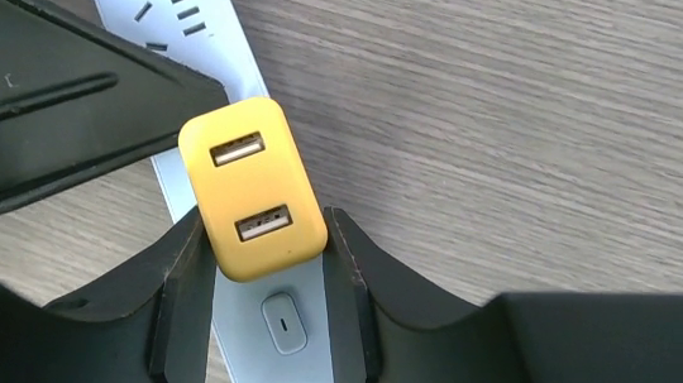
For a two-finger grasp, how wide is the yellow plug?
2.8 cm
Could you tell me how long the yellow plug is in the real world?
4.3 cm
